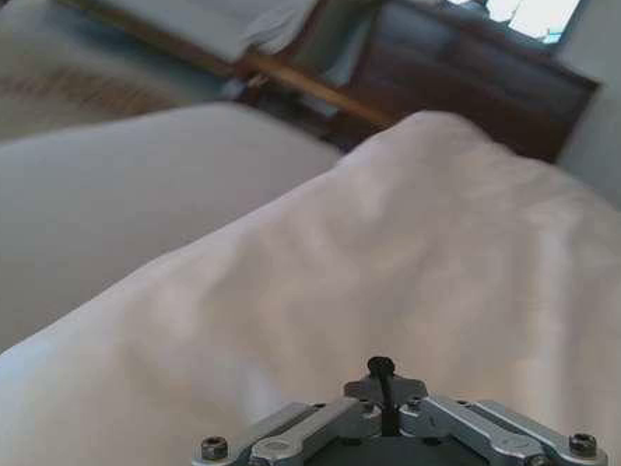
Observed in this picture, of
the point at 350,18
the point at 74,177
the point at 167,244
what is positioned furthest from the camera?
the point at 350,18

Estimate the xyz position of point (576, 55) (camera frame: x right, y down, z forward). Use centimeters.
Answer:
(145.0, -96.7, 294.6)

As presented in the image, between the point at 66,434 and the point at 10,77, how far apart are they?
8.119ft

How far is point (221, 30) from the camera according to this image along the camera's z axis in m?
2.803

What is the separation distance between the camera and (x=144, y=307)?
0.279 m

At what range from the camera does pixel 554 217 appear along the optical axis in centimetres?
85.9

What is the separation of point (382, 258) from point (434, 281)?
0.056 meters

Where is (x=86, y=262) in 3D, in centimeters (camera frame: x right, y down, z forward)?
(-24.9, 3.4, 63.3)

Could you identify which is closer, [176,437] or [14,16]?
[176,437]

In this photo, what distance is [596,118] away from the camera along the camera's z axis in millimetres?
3001

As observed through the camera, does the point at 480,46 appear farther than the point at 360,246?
Yes

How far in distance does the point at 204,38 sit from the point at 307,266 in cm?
261.1

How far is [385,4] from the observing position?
8.980ft

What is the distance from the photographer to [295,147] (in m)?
1.310

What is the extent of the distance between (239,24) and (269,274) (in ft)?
9.896

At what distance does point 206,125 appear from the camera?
122.1 centimetres

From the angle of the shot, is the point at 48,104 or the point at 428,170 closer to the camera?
the point at 428,170

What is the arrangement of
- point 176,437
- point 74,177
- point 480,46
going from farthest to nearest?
1. point 480,46
2. point 74,177
3. point 176,437

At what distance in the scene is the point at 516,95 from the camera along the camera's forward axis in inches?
104.64

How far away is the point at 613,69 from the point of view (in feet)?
9.544

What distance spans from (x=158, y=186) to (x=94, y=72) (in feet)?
7.158

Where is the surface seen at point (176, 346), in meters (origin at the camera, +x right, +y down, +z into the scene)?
(-0.061, 0.052, 0.257)

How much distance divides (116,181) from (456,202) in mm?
492
